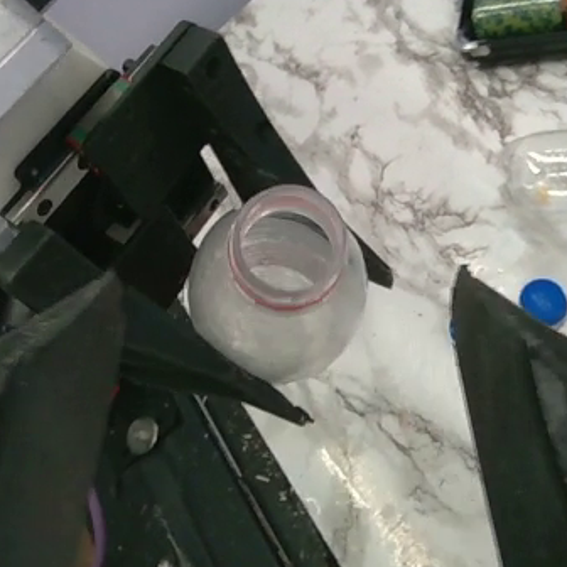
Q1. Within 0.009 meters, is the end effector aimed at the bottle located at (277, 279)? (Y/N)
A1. N

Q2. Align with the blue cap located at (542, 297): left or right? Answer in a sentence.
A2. For the blue cap located at (542, 297), it's right.

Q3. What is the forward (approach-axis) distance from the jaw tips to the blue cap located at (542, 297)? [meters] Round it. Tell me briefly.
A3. Around 0.15 meters forward.

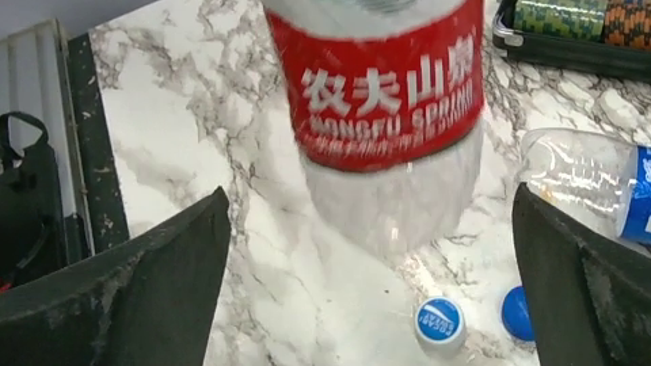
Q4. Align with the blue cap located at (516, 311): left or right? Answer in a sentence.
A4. For the blue cap located at (516, 311), it's right.

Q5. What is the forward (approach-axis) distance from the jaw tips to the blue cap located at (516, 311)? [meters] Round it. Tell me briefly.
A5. Around 0.04 meters forward.

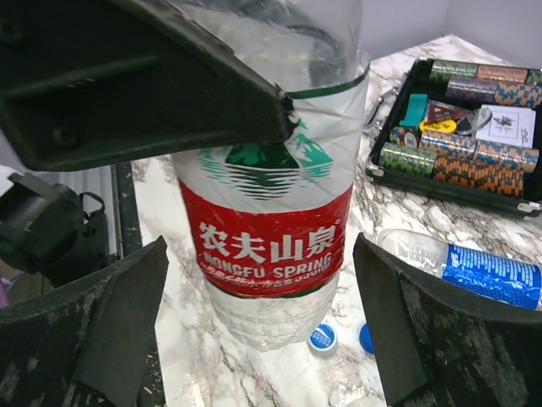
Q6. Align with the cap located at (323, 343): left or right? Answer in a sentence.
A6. For the cap located at (323, 343), it's right.

